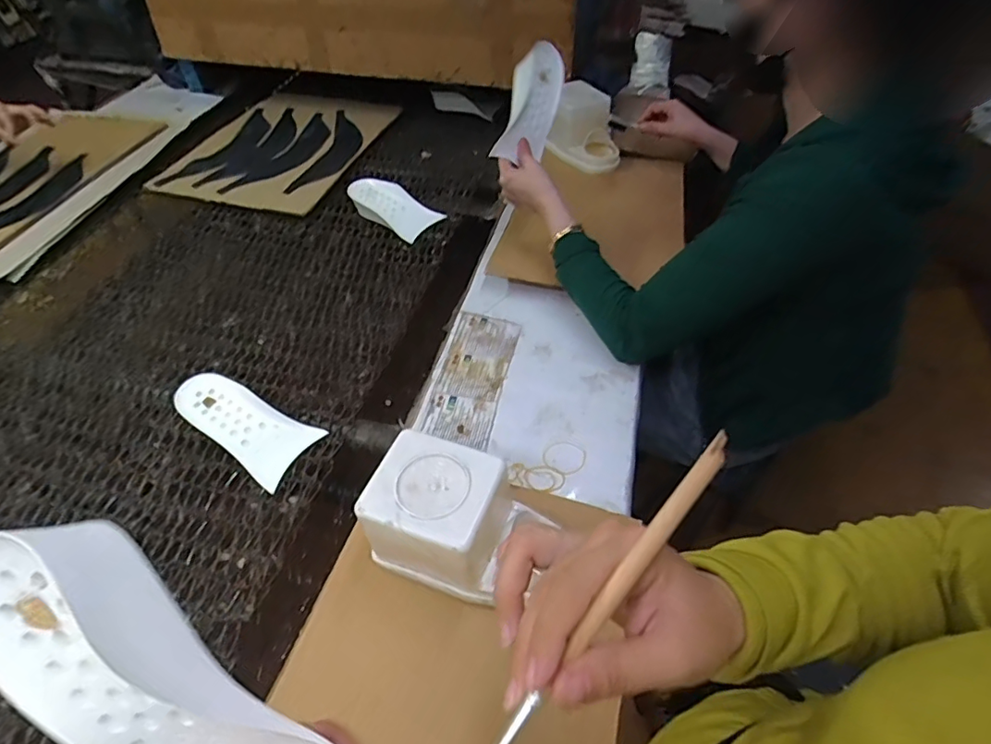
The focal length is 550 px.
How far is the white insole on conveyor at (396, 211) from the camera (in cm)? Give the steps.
Endpoints: (352, 182), (426, 229)
Real size ≈ 16.0 cm
Size in pixels = √((426 − 352)² + (229 − 182)²) = 88 px
Distance from the camera = focal length × real size ÷ size in pixels = 550 × 16.0 ÷ 88 = 100.0 cm
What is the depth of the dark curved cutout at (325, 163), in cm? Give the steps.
Endpoints: (343, 111), (287, 194)
Real size ≈ 21.1 cm
Size in pixels = √((343 − 287)² + (194 − 111)²) = 100 px
Distance from the camera = focal length × real size ÷ size in pixels = 550 × 21.1 ÷ 100 = 116.0 cm
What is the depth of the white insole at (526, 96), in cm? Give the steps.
Endpoints: (550, 42), (514, 163)
Real size ≈ 17.8 cm
Size in pixels = √((550 − 514)² + (163 − 42)²) = 126 px
Distance from the camera = focal length × real size ÷ size in pixels = 550 × 17.8 ÷ 126 = 77.7 cm
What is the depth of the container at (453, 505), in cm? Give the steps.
Endpoints: (402, 430), (553, 525)
Real size ≈ 17.1 cm
Size in pixels = √((553 − 402)² + (525 − 430)²) = 178 px
Distance from the camera = focal length × real size ÷ size in pixels = 550 × 17.1 ÷ 178 = 52.8 cm
